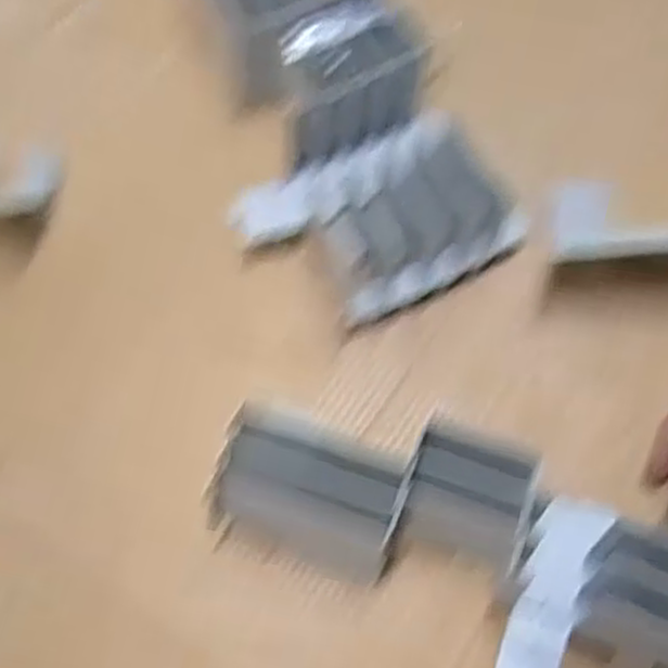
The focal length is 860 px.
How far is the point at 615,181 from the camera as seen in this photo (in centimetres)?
90.8

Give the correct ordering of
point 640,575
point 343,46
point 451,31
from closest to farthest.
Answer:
point 640,575, point 343,46, point 451,31

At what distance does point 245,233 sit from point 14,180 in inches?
6.49

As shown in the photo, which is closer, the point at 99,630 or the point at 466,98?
the point at 99,630

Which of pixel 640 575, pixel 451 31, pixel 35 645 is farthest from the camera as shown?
pixel 451 31

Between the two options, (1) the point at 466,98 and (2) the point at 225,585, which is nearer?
(2) the point at 225,585

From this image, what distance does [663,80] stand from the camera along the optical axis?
852 mm

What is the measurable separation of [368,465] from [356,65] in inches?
11.33

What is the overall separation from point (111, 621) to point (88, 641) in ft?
0.060

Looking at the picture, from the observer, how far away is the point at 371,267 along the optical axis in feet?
2.060

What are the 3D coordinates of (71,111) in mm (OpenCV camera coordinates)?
(-213, -180, 729)

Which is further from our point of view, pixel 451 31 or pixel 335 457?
pixel 451 31

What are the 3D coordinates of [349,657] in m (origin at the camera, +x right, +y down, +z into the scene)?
(0.010, 0.218, 0.564)

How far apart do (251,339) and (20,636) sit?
0.249m

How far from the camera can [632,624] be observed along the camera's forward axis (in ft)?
1.699

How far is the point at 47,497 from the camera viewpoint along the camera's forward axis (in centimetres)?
59.2

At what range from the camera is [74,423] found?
605 mm

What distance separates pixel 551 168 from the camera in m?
0.909

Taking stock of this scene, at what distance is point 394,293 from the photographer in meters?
0.629

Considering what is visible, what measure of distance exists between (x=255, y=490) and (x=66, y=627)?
173 mm

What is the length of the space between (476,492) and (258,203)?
272 millimetres

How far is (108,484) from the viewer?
0.598m

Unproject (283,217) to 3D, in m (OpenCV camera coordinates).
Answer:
(-0.036, -0.084, 0.635)
